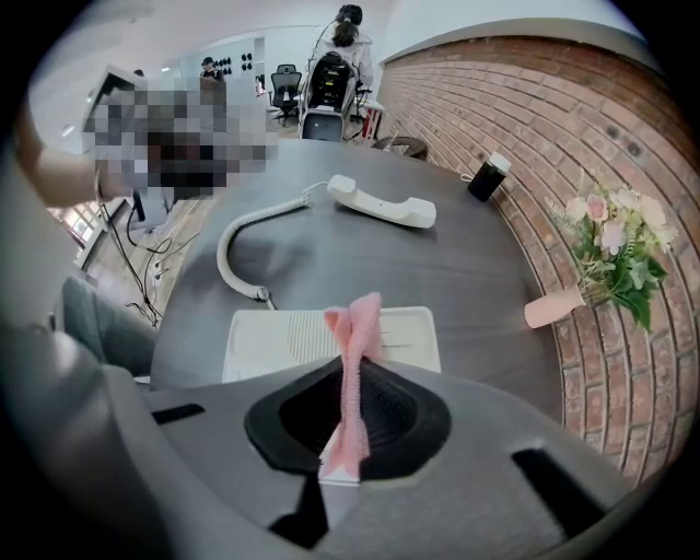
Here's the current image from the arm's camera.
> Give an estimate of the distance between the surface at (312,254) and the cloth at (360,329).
The estimated distance from the cloth at (360,329) to the surface at (312,254) is 0.162 m.
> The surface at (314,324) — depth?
The depth of the surface at (314,324) is 0.150 m.
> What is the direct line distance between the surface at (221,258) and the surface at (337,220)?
A string stretched from the surface at (221,258) to the surface at (337,220) would measure 0.195 m.
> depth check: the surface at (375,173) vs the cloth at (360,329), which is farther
Comparing the cloth at (360,329) and the surface at (375,173), the more distant object is the surface at (375,173).
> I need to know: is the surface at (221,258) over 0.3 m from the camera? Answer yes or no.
no
